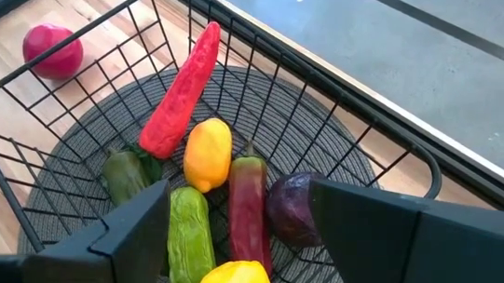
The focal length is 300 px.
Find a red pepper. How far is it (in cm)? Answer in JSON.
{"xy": [163, 131], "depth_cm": 30.0}
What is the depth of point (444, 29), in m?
1.57
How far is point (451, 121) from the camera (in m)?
1.33
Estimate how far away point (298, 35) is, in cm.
159.1
